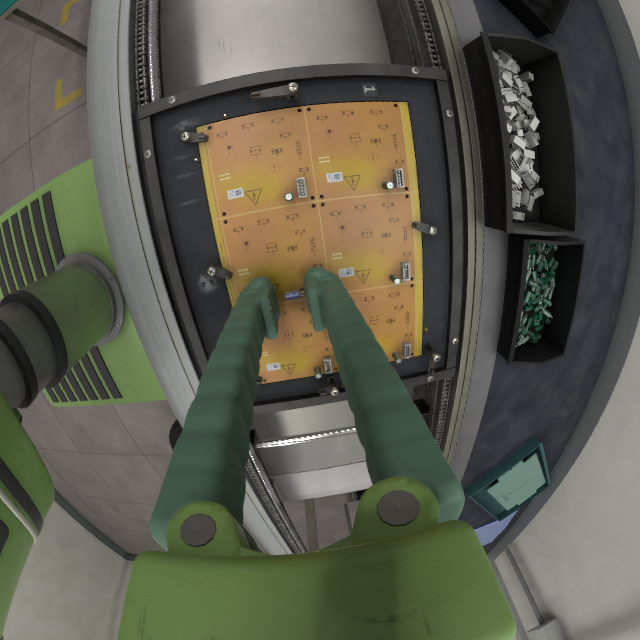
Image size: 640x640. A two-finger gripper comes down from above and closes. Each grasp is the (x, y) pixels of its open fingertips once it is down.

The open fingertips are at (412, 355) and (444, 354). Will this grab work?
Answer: Yes

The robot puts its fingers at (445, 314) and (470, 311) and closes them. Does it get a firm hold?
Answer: No

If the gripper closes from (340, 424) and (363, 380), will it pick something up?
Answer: No

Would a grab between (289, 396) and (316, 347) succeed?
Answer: No

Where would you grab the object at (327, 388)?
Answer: [[320, 366], [334, 396]]

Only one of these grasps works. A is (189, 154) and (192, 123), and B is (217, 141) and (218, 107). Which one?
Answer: A

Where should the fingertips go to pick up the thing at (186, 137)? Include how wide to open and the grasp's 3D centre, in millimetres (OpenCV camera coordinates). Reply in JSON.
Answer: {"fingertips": [[169, 126], [223, 153]], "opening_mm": 54, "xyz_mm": [-95, -138, 179]}

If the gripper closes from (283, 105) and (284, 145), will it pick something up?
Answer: No

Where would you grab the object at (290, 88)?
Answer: [[275, 80], [277, 115]]

